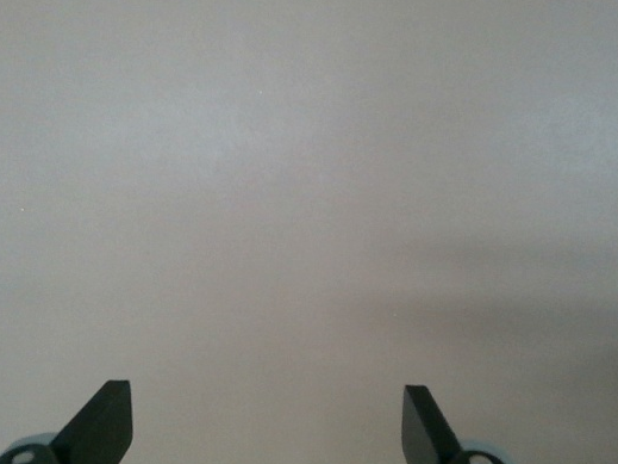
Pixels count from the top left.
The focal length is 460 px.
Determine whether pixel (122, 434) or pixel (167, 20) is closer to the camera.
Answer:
Pixel (122, 434).
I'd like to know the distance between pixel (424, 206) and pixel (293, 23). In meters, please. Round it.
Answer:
Around 0.29 metres.
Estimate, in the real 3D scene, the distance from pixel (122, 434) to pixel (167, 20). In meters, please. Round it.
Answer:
Around 0.60 metres.
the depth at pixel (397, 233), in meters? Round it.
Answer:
Around 0.62 metres.
